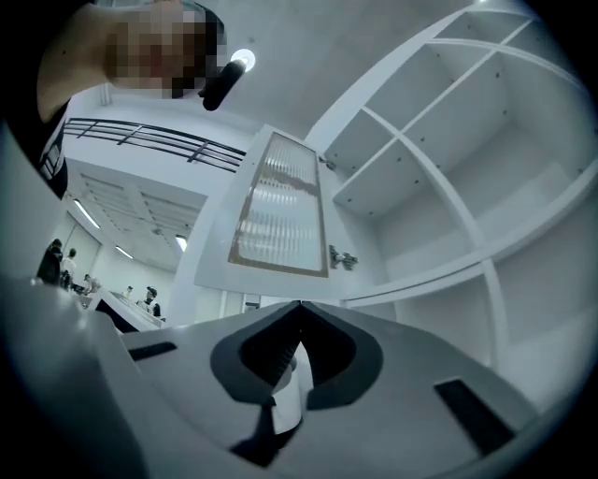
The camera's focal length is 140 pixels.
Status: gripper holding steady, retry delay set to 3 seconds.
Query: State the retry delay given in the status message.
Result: 3 seconds
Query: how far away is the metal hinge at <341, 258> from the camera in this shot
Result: 0.35 meters.
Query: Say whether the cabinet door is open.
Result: Yes, the cabinet door is open.
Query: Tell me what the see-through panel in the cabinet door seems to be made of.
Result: It seems to be made of ribbed glass or clear plastic.
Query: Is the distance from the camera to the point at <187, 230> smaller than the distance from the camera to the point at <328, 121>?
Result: No.
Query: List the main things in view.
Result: gripper, white cabinet, open door with ribbed panel, shelves, railing, ceiling lights, people
